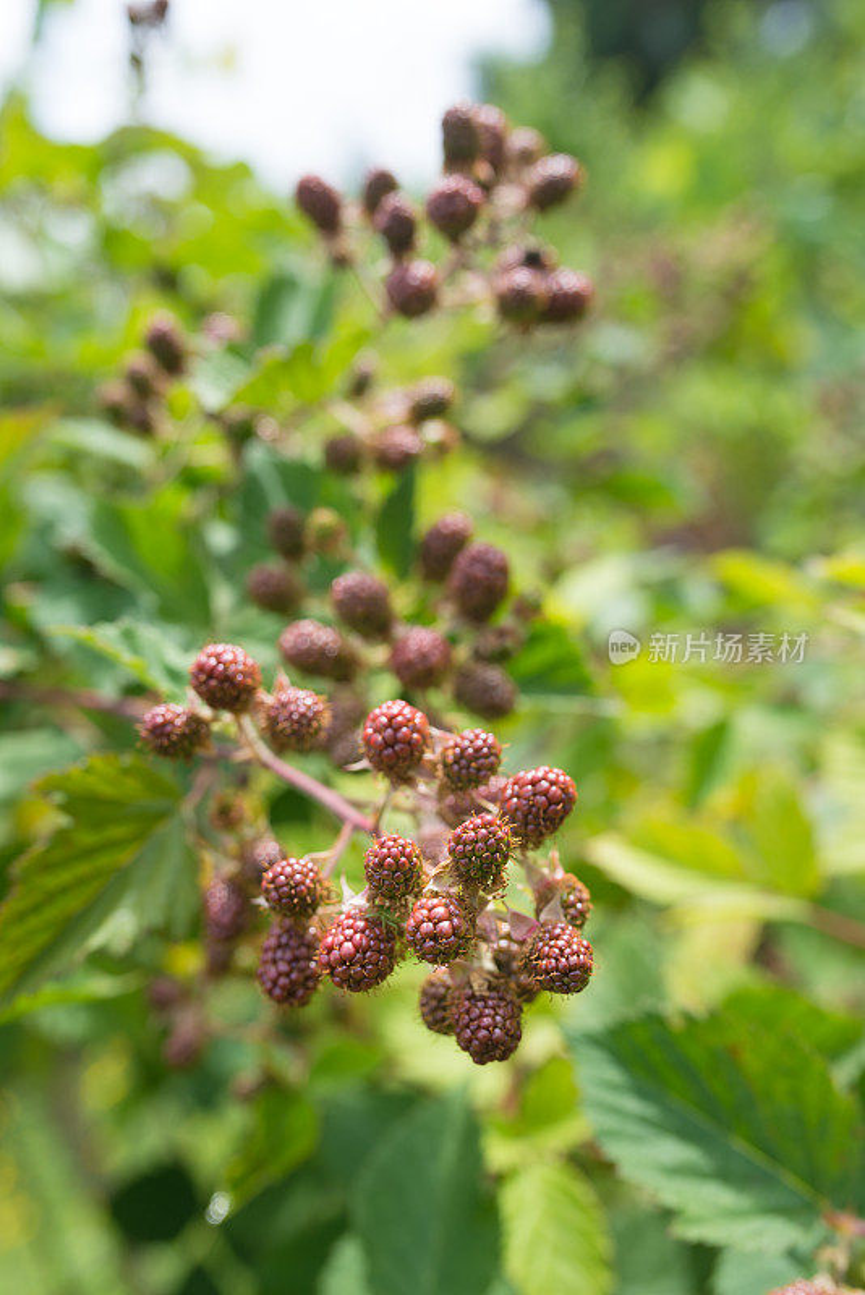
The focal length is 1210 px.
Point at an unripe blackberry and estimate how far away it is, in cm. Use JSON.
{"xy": [289, 963], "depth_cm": 23.9}
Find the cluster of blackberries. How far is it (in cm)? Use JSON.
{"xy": [464, 224], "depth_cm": 34.1}
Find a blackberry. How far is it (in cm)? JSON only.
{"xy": [488, 1023], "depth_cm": 21.4}
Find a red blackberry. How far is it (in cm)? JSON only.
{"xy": [358, 951], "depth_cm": 21.8}
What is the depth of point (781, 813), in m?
0.427
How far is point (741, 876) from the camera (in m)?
0.428
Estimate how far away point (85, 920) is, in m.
0.280
